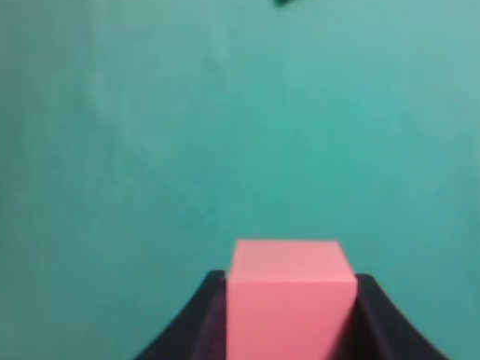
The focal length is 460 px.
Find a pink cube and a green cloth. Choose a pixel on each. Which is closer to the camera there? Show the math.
Pink cube: pixel (291, 288), depth ≈ 10.3 cm
Green cloth: pixel (181, 114), depth ≈ 29.8 cm
Comparison: 10.3 < 29.8
Closer: pink cube
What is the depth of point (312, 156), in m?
0.279
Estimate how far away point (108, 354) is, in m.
0.306
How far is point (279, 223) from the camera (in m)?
0.283
